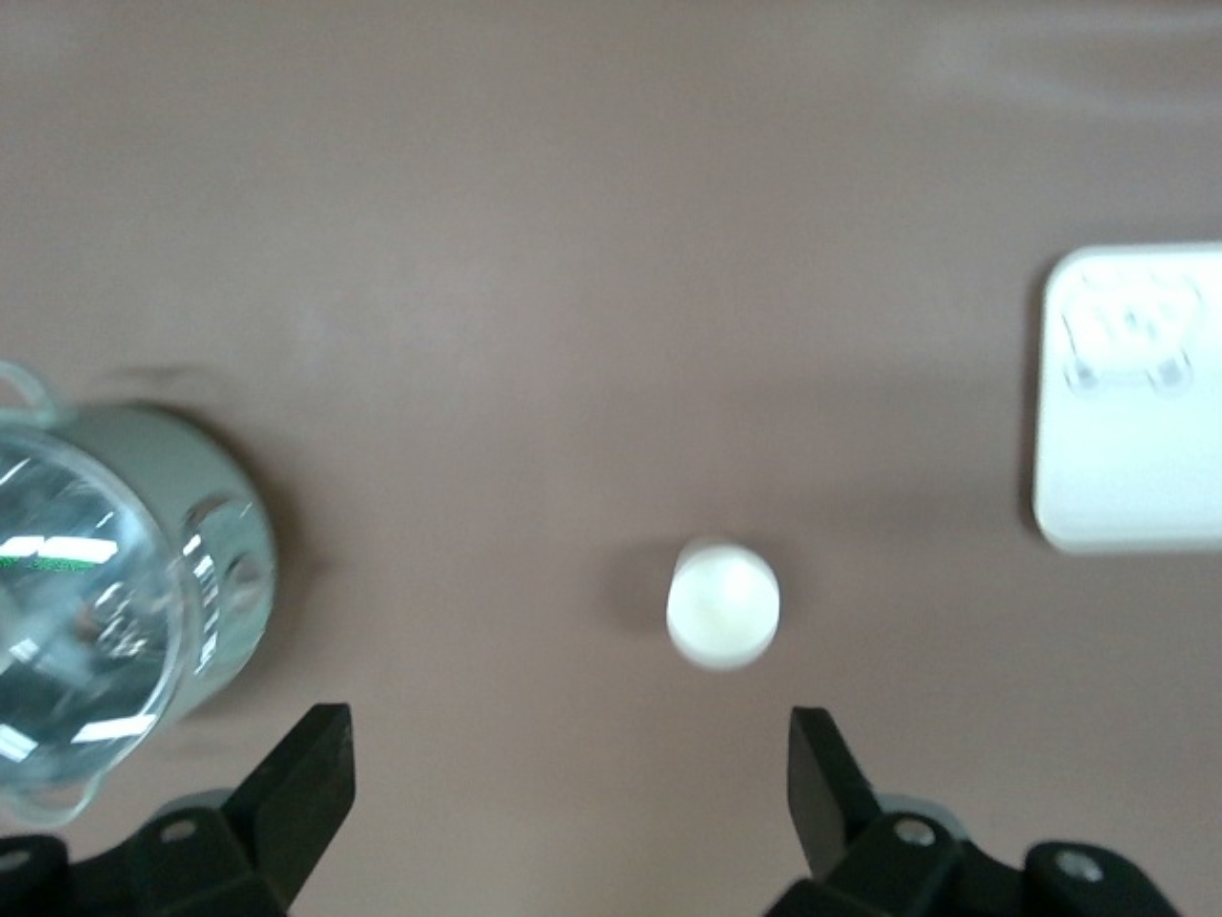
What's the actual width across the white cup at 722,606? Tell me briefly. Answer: The real-world width of the white cup at 722,606 is close to 0.077 m.
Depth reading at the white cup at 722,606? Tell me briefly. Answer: The white cup at 722,606 appears at a camera distance of 0.514 m.
